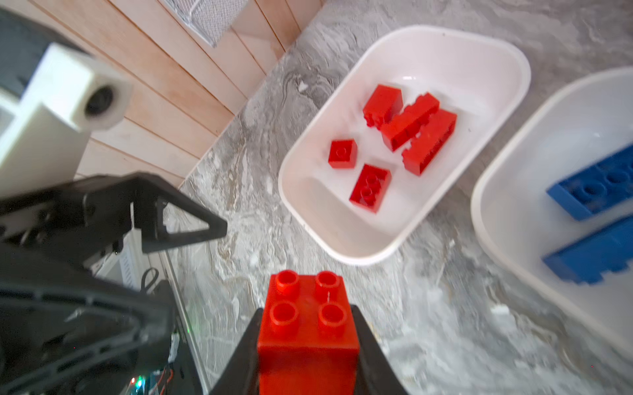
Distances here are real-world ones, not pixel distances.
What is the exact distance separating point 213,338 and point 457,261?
0.337 m

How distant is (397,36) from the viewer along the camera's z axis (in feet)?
0.847

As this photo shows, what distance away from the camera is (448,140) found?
0.254 metres

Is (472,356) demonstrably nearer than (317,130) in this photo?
Yes

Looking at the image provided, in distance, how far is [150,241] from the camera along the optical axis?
194 mm

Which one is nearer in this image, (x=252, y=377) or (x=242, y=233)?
(x=252, y=377)

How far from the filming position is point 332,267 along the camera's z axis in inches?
10.92

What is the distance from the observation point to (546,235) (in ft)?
0.634

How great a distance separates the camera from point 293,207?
0.254m

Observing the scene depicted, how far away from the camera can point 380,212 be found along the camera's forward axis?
0.266 meters

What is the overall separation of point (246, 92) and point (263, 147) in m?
0.206

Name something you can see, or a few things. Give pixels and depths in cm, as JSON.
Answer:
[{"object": "square red brick", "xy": [308, 345], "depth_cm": 6.7}]

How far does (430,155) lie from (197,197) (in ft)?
1.338

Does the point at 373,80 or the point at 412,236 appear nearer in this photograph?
the point at 412,236

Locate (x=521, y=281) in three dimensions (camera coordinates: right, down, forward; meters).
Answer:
(0.195, 0.073, 0.196)

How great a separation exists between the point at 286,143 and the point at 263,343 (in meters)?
0.332

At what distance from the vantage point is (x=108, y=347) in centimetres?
9.9

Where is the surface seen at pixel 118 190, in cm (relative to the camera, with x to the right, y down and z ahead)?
(-13.4, -0.2, 16.3)
